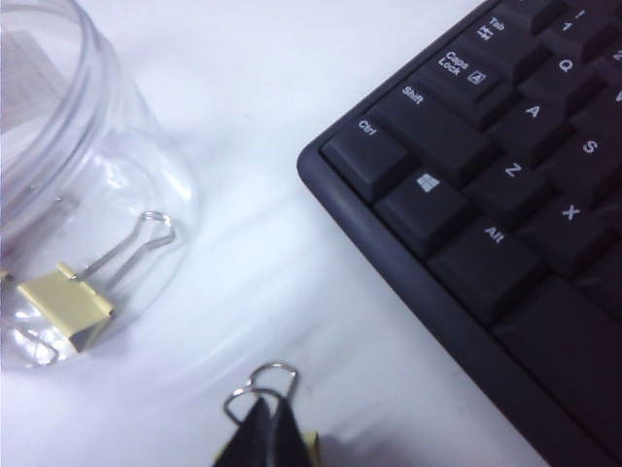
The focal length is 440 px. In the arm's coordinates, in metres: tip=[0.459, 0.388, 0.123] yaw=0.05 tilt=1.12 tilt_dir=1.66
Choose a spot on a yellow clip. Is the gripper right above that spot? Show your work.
Yellow clip: pixel (70, 304)
Spot straight below the gripper: (294, 429)
Offset right in the picture ≈ -0.073 m
Offset up in the picture ≈ 0.035 m
Picture right, in the arm's axes = (cos(yaw), sin(yaw)) = (cos(0.05), sin(0.05)) = (0.999, 0.050)
Picture up, in the arm's axes = (-sin(yaw), cos(yaw)) = (-0.050, 0.999)
Move = offset right * picture right + offset up * picture up = -0.073 * (0.999, 0.050) + 0.035 * (-0.050, 0.999) = (-0.075, 0.031) m
Goal = tip + move = (0.459, 0.388) + (-0.075, 0.031) = (0.384, 0.419) m
Length of the move = sqrt((-0.075)^2 + 0.031^2) = 0.081 m
Lined up (within 0.02 m)? 0.081 >= 0.02, so no
